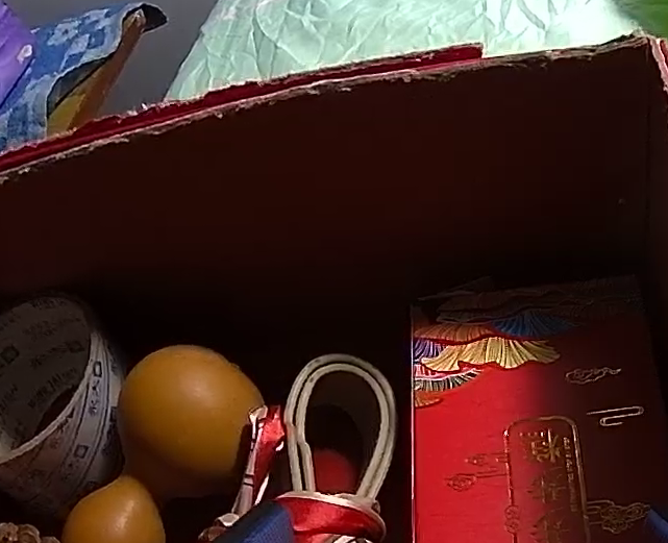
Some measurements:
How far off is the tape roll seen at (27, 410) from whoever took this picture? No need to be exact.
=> Roughly 341 mm.
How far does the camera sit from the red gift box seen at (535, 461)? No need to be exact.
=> I'd say 219 mm.
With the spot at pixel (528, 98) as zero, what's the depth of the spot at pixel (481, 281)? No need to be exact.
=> By about 58 mm.
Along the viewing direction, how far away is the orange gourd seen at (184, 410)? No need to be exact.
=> That's 261 mm.
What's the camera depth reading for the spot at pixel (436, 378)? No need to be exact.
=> Depth: 247 mm.
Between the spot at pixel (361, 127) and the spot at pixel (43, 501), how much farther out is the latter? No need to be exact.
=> The spot at pixel (43, 501) is farther by 49 mm.
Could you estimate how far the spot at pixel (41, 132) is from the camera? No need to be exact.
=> I'd say 523 mm.
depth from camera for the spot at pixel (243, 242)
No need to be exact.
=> Close to 277 mm.
